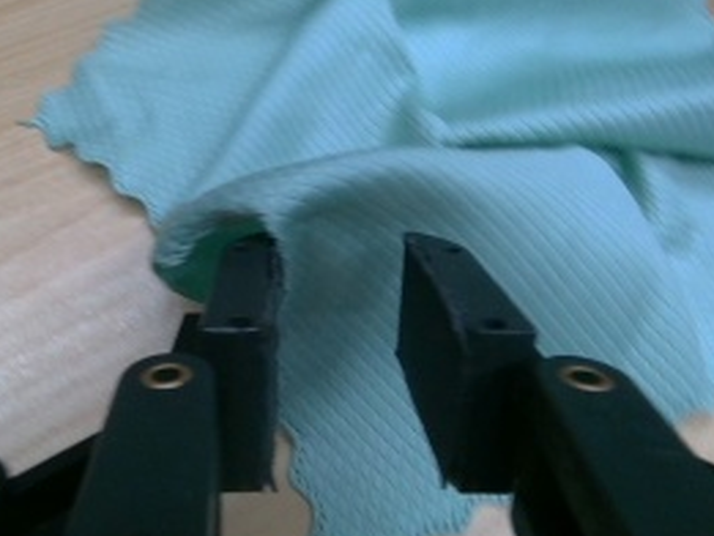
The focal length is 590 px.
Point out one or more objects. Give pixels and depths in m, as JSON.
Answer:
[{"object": "cloth", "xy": [523, 127], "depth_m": 0.173}]

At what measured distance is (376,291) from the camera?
0.383 feet

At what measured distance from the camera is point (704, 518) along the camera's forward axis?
2.13 inches

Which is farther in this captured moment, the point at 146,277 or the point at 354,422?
the point at 146,277

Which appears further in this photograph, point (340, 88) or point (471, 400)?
point (340, 88)

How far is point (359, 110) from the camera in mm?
164

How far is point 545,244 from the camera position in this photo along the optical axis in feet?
0.387

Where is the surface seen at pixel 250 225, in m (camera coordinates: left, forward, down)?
(0.019, 0.102, -0.007)

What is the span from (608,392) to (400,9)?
6.01 inches

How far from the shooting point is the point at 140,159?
151 millimetres

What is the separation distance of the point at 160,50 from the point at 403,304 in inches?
4.61

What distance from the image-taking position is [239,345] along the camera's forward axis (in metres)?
0.073

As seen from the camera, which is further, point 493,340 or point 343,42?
point 343,42

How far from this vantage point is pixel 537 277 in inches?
4.68

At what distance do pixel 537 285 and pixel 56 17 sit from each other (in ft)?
0.508

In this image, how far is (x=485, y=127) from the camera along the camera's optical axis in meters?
0.170

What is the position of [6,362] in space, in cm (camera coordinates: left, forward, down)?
(7.7, 12.2, 2.1)

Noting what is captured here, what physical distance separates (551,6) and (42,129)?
0.168 meters
